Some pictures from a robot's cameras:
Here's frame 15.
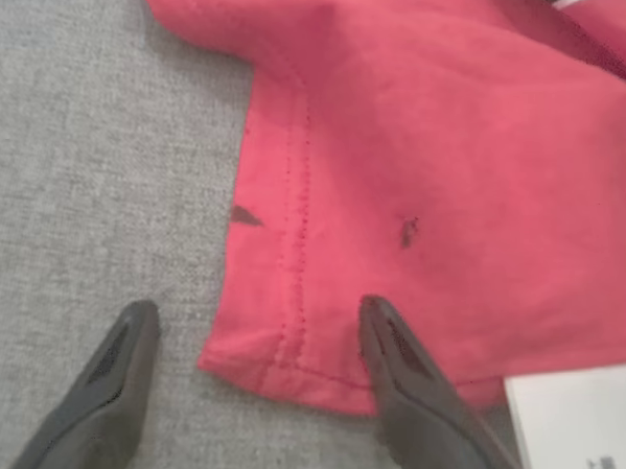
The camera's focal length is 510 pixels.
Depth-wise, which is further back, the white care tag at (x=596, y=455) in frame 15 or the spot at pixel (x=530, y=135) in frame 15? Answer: The spot at pixel (x=530, y=135) in frame 15 sits farther back.
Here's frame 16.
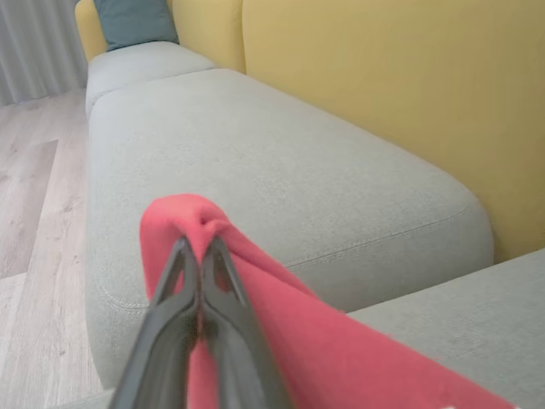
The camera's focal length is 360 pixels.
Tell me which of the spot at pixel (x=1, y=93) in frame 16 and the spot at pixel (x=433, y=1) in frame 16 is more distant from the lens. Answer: The spot at pixel (x=1, y=93) in frame 16, it's more distant.
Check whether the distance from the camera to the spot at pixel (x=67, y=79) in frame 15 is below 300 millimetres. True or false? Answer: true
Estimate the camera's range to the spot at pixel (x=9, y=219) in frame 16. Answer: Somewhere near 1171 millimetres.
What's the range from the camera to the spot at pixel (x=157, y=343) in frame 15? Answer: Looks like 91 millimetres.
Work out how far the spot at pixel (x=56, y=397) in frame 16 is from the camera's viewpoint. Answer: Estimated at 612 millimetres.
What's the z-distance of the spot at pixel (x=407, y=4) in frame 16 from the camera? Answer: That's 649 millimetres.
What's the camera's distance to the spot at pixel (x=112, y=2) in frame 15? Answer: Looks like 141 millimetres.
